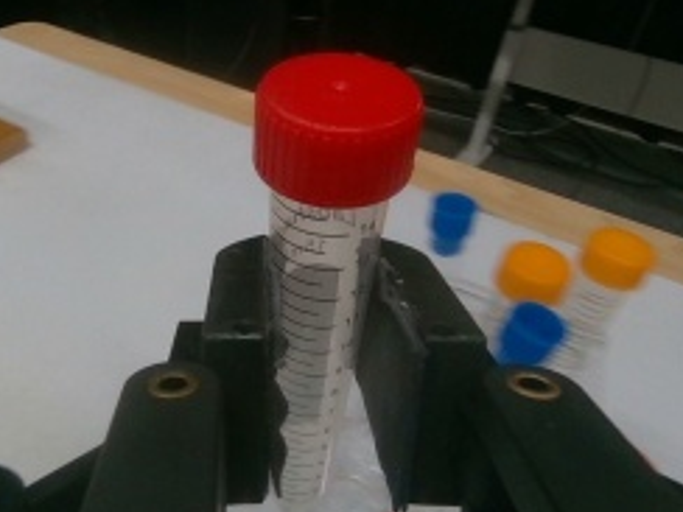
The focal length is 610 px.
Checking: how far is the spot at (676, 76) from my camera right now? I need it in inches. 61.4 inches
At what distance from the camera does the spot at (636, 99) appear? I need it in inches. 64.4 inches
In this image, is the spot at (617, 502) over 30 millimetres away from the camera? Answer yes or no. yes
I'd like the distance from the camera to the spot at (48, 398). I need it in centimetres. 25.9 centimetres
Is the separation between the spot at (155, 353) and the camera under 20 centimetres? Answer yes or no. no
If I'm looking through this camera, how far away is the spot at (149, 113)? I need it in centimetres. 48.3 centimetres
